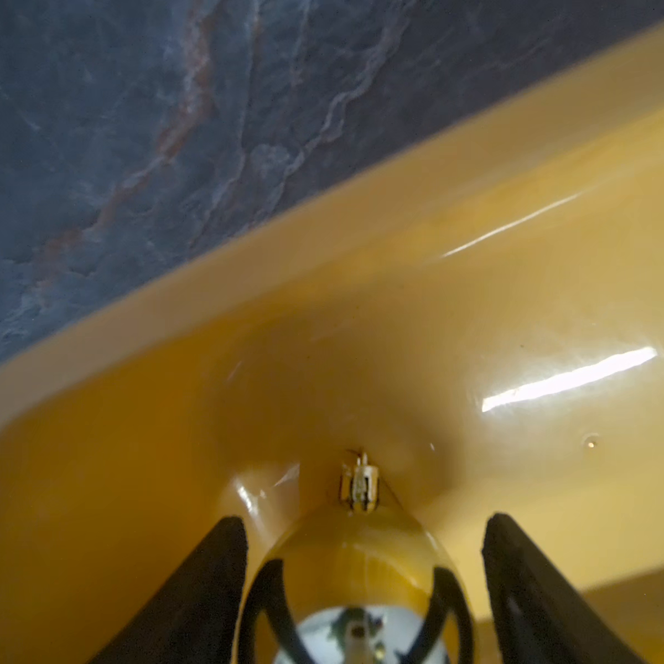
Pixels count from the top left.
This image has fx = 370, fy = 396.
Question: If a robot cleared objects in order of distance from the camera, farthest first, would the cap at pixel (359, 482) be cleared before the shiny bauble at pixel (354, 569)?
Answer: Yes.

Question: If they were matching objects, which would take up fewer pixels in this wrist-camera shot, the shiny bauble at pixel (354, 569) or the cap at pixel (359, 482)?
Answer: The cap.

